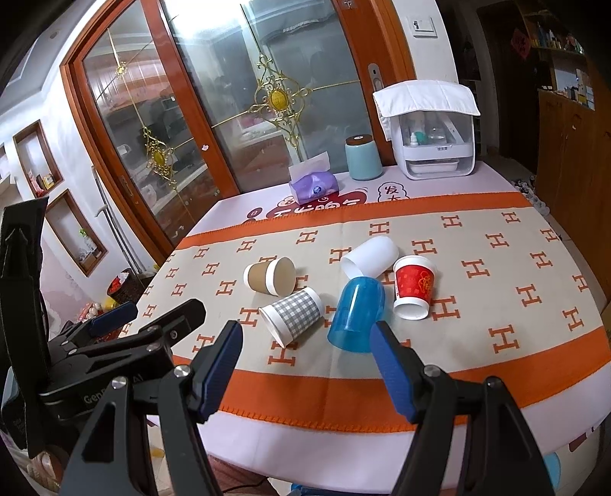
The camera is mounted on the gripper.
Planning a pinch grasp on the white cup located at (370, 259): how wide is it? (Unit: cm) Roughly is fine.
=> 6 cm
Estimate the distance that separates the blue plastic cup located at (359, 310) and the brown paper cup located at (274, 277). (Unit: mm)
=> 163 mm
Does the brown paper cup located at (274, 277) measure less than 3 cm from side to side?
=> nope
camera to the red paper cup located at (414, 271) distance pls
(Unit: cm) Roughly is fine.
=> 31 cm
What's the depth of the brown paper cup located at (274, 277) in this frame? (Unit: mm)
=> 404 mm
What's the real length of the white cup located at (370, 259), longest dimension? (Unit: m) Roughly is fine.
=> 0.10 m
